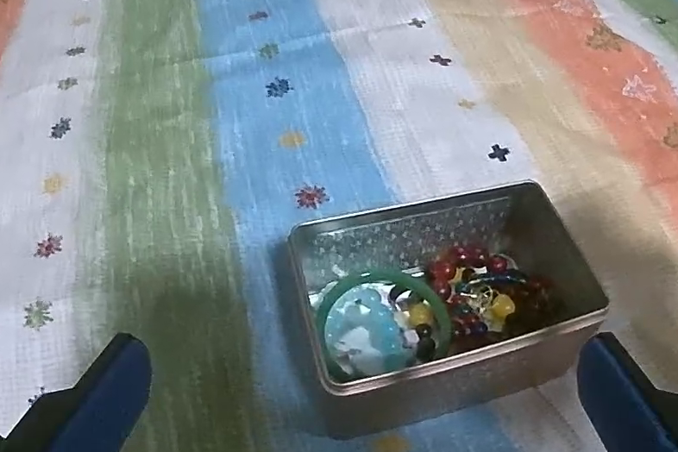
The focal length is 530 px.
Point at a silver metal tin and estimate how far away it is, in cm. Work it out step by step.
Position in the image: (514, 221)
Endpoints: (432, 200), (470, 403)
Apparent size = √((470 - 432)² + (403 - 200)²) = 207 px
Real size ≈ 10.9 cm
Depth = focal length · real size / apparent size = 530 · 10.9 / 207 = 27.9 cm
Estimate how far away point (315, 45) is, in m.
0.46
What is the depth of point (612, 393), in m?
0.09
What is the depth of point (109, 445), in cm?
8.6
